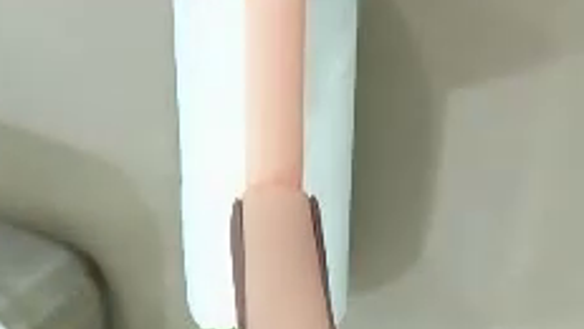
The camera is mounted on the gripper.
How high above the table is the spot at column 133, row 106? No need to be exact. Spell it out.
zero centimetres

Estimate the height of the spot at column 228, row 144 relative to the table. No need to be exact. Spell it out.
six centimetres

